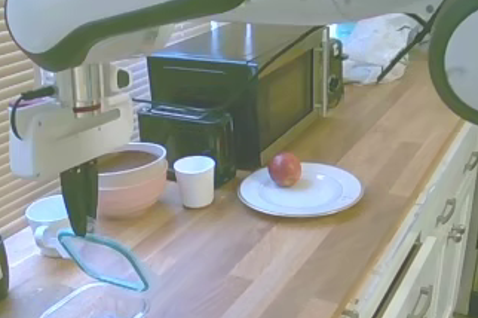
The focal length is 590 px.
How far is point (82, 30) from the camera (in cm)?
51.1
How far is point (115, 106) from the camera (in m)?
0.759
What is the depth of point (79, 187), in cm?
72.7
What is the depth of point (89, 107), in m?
0.690
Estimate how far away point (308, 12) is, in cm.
47.2
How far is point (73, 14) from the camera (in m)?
0.508
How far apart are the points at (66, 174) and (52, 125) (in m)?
0.082
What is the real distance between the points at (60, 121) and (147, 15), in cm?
23.0
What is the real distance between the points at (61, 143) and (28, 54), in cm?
14.6
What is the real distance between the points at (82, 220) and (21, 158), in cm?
13.9
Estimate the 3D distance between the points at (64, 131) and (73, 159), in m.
0.037
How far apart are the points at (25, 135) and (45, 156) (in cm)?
3.3
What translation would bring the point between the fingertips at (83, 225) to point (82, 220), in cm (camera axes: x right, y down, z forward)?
0.2, -0.6, -1.6
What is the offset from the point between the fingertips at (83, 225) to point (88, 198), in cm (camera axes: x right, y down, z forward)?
1.0, -3.5, -1.6
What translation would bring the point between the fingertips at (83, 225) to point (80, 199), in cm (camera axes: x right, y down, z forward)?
0.4, -3.3, -3.3
